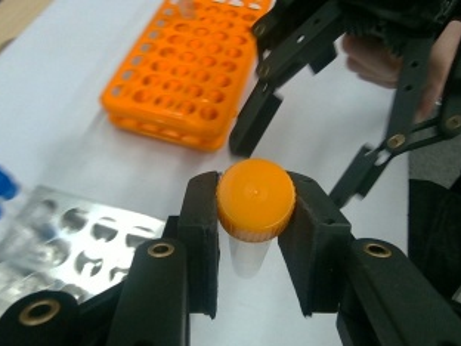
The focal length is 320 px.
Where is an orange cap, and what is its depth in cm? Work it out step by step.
Position in the image: (256, 195)
Edge pixels: (256, 158), (256, 241)
Apparent size = 241 - 158 = 83 px
Physical size ≈ 2.4 cm
Distance from the camera = focal length · physical size / apparent size = 320 · 2.4 / 83 = 9.3 cm
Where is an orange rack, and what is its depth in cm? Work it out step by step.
Position in the image: (170, 95)
Edge pixels: (133, 46), (246, 78)
Apparent size = √((246 - 133)² + (78 - 46)²) = 117 px
Physical size ≈ 12.4 cm
Distance from the camera = focal length · physical size / apparent size = 320 · 12.4 / 117 = 33.9 cm
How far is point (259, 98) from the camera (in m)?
0.168
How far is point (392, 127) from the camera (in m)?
0.138
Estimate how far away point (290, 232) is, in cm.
9.3
